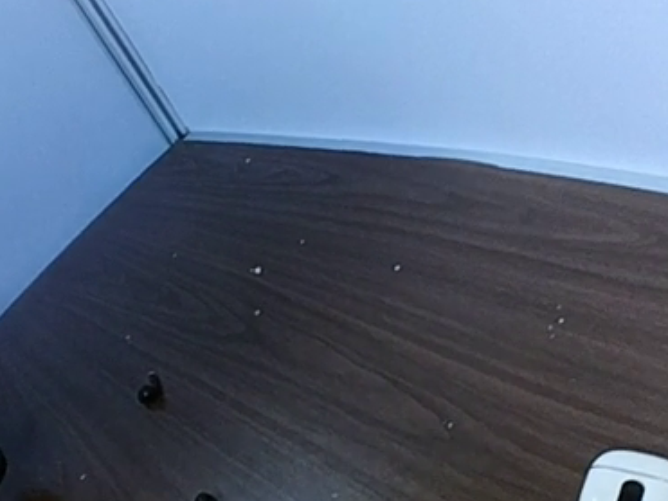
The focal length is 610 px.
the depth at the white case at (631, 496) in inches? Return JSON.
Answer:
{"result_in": 10.1}
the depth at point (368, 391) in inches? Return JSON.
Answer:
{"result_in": 15.7}
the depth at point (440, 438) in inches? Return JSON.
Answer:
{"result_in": 13.9}
